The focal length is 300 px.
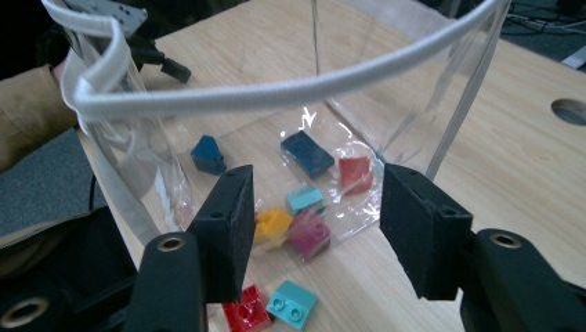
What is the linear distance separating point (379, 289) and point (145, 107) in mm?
242

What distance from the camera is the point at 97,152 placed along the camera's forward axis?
0.127 m

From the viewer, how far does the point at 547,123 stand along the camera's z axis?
36.5cm

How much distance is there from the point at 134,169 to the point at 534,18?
2164 mm

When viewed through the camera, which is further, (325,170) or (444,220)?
(325,170)

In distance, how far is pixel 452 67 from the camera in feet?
0.674

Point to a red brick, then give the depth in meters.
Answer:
(246, 313), 0.249 meters

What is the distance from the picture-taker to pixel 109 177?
0.442ft

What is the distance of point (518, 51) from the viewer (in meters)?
0.450

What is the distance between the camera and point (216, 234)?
0.237 ft

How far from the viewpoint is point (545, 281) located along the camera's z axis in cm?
5.5

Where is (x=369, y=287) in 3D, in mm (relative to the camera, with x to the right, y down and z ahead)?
(69, 108, 267)

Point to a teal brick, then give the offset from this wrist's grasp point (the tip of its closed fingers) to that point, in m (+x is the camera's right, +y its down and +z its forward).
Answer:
[290,303], offset (-0.010, 0.102, 0.124)

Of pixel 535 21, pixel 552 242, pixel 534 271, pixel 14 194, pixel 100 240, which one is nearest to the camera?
pixel 534 271

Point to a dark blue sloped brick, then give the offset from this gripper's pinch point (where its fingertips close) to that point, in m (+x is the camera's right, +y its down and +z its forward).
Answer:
(209,155), offset (-0.100, -0.018, 0.219)

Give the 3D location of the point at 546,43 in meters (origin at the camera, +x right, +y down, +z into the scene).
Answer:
(1.278, -0.616, 1.500)

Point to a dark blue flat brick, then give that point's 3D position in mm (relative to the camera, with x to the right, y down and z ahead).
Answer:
(308, 154), at (19, -13, 342)

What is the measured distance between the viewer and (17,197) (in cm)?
114.6

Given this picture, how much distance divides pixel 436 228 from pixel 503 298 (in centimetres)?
2.0

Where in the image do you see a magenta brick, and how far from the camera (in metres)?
(308, 233), 0.269 metres

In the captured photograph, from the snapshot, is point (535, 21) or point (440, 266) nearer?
point (440, 266)

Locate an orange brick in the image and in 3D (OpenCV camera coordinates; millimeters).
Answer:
[272, 226], at (-17, 54, 271)

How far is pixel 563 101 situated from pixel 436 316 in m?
0.344
